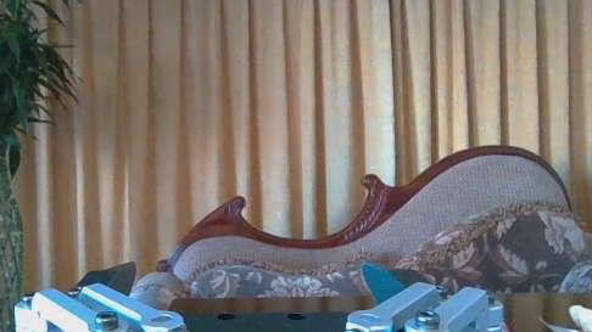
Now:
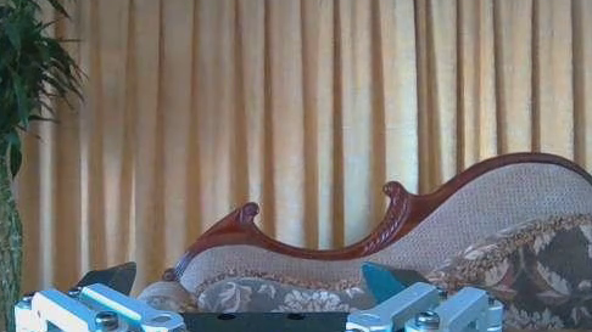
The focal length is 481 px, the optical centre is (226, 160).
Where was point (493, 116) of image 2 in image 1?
[465, 111]
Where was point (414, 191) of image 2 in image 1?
[391, 183]
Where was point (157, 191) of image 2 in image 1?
[149, 188]
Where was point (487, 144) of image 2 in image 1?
[459, 138]
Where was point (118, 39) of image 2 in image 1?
[109, 43]
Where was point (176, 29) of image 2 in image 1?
[164, 33]
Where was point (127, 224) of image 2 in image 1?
[121, 219]
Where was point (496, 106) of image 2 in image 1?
[467, 102]
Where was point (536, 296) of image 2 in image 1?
[499, 276]
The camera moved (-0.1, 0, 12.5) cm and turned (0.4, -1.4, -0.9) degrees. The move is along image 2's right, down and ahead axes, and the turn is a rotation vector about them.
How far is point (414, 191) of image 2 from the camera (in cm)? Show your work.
In image 1: (391, 183)
Lens distortion: small
Corrected for the turn = (391, 183) rotated by (-0.4, 1.4, 0.9) degrees = (404, 189)
Disparity in x = 404 - 414 = -10 px
Pixels from centre = 404 - 226 = 178 px
Depth = (focal length × move right - pixels from centre × move ahead) / disparity = (481 × (-0.1) - 178 × 12.5) / (-10) = (-48.1 - 2225) / (-10) = -2273.1 / (-10) = 227.3 cm
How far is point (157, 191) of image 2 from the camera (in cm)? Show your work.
In image 1: (149, 188)
Lens distortion: small
Corrected for the turn = (149, 188) rotated by (-0.4, 1.4, 0.9) degrees = (161, 190)
Disparity in x = 161 - 157 = 4 px, too small to triangulate
Depth ≈ 243.7 cm
